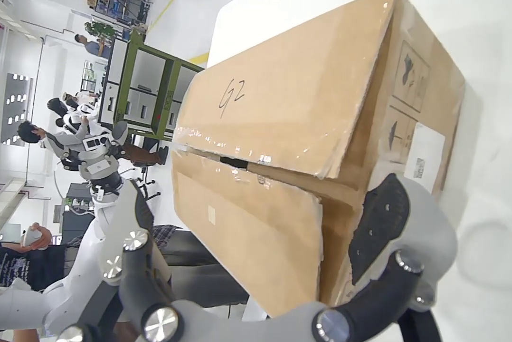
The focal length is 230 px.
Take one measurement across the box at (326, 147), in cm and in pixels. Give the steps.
Actual span ≈ 32.3 cm
Edges: (199, 238), (451, 60)
Apparent span = √((451 - 199)² + (238 - 60)²) = 309 px
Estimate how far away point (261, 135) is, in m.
0.180
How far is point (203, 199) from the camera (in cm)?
29.1
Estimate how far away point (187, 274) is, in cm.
90.9
